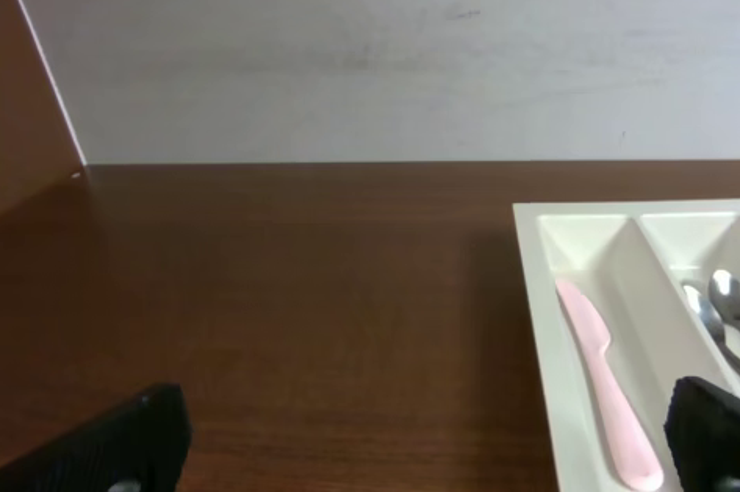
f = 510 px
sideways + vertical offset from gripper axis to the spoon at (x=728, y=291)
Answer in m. The gripper should go 0.218 m right and 0.134 m down.
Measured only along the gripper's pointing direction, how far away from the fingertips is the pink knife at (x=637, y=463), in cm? 11.2 cm forward.
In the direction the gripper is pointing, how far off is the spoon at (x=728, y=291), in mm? 243 mm more.
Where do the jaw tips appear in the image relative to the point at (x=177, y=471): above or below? The jaw tips appear above the point at (x=177, y=471) in the image.
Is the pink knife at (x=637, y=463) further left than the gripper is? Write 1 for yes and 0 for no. 0
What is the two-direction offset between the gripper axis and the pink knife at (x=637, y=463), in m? You'd move 0.108 m right and 0.154 m down.
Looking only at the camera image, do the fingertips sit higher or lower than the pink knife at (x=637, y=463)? The fingertips are higher in the camera image.
